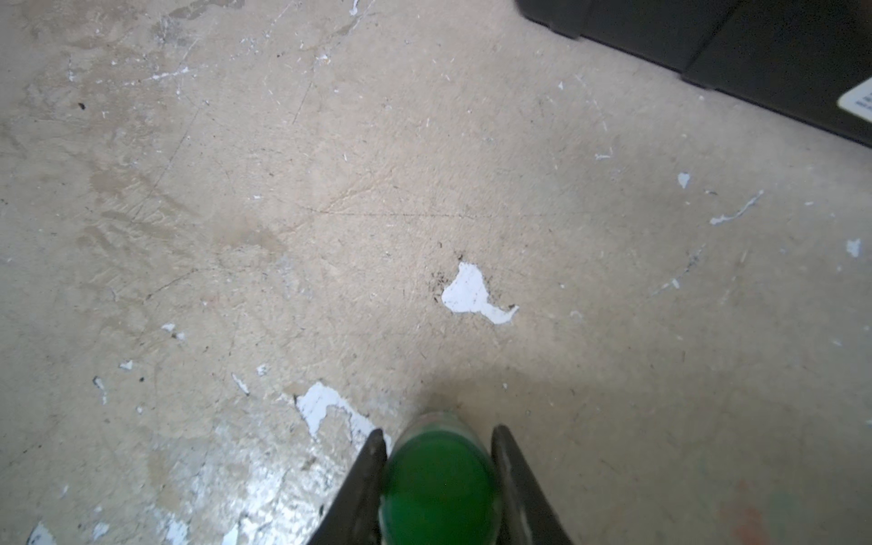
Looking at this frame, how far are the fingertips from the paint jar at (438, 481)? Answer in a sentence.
The fingertips are 1.8 cm from the paint jar at (438, 481).
